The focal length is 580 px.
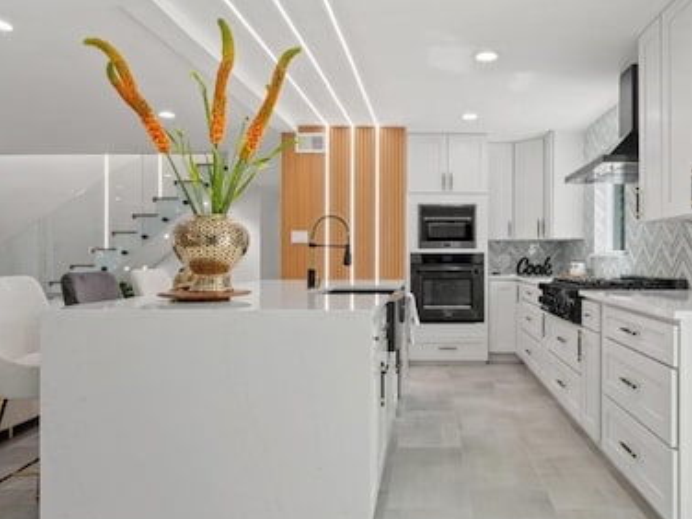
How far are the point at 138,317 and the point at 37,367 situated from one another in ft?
1.51

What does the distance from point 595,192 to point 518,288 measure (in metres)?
1.17

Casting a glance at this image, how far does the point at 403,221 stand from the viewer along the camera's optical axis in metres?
5.56

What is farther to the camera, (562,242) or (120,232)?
(120,232)

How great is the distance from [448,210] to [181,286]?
3.70m

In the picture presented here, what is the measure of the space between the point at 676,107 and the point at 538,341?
243 centimetres

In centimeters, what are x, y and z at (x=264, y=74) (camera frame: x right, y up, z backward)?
(-55, 129, -420)

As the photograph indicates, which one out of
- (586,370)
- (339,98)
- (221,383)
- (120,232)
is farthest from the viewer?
(120,232)

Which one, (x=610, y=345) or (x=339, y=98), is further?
(x=339, y=98)

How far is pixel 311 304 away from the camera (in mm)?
2130

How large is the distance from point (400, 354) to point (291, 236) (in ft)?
7.85

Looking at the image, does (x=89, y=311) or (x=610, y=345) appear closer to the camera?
(x=89, y=311)

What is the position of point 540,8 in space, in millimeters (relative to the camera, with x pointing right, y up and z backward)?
(966, 1250, -2756)

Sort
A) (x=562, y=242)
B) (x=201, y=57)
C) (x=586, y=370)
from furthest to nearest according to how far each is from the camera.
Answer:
(x=562, y=242)
(x=201, y=57)
(x=586, y=370)

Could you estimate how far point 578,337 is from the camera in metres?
3.20

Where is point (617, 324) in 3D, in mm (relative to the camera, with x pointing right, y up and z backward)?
(1234, -298, -2475)

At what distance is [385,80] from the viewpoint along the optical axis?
13.3 feet

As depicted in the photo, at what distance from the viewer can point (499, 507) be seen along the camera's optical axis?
2347 millimetres

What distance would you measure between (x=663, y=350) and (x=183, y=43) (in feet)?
9.41

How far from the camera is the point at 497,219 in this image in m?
5.90

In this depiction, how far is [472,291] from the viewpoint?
553 cm

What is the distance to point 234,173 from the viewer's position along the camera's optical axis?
2.11 m

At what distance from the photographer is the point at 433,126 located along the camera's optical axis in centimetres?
537
